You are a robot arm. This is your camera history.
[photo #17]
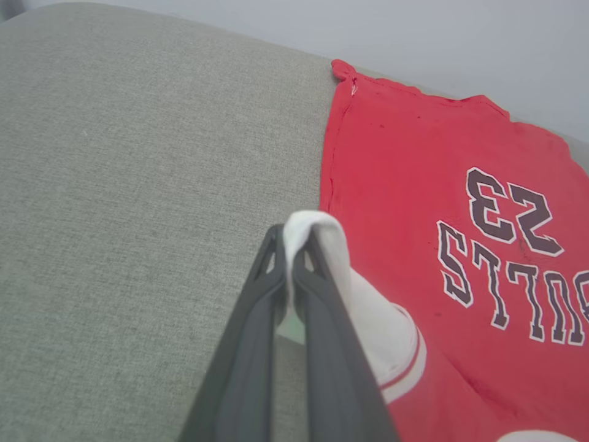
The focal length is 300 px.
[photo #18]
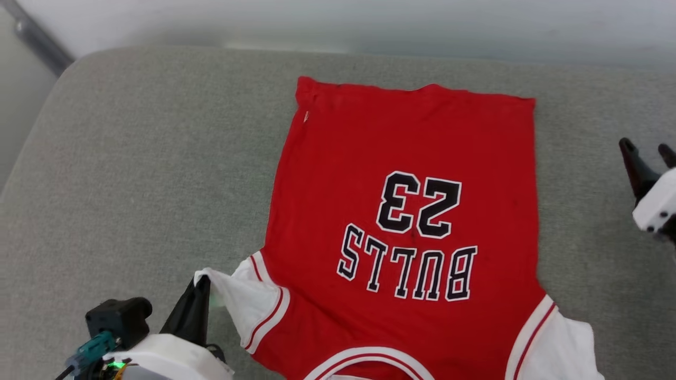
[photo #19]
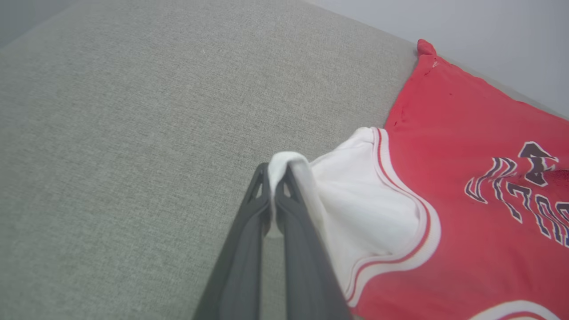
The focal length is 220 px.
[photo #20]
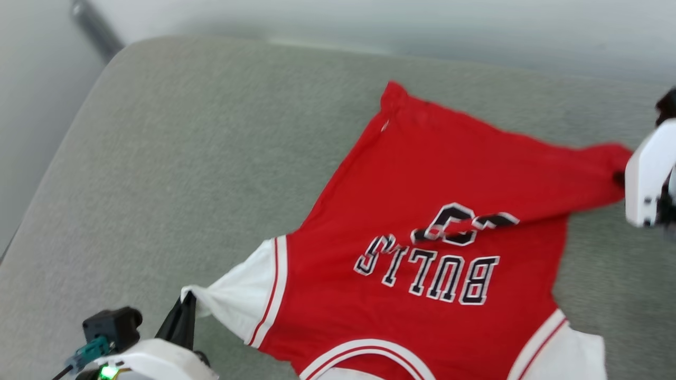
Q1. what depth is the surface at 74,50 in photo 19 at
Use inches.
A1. 8.0 inches

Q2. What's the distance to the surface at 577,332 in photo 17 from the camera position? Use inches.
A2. 8.6 inches

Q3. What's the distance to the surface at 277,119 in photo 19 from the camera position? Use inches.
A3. 7.8 inches

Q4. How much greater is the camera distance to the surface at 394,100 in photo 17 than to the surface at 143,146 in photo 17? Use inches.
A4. 4.8 inches

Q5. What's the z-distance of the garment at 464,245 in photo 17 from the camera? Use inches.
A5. 9.5 inches

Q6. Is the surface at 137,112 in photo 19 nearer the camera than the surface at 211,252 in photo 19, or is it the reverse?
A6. the surface at 211,252 in photo 19

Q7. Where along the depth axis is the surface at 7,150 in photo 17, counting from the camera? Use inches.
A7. 8.4 inches

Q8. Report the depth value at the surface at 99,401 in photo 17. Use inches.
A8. 5.9 inches

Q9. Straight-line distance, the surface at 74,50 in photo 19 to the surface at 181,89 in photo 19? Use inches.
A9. 4.7 inches

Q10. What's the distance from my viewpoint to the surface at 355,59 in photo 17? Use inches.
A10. 23.1 inches

